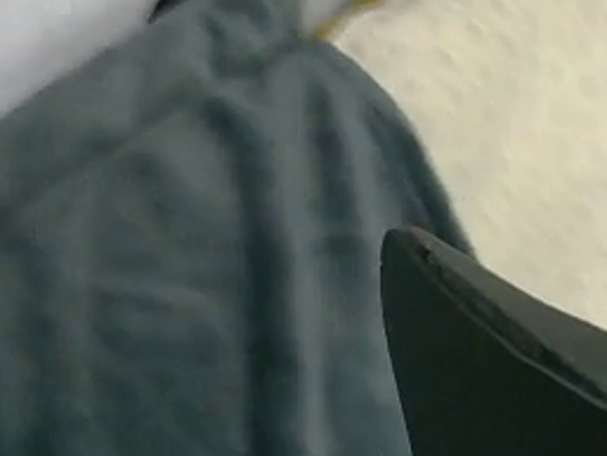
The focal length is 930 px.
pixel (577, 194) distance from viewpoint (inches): 14.8
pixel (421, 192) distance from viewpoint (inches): 13.1
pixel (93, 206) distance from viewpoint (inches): 11.8
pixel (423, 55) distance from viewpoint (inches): 13.6
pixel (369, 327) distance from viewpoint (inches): 12.5
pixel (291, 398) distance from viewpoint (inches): 11.8
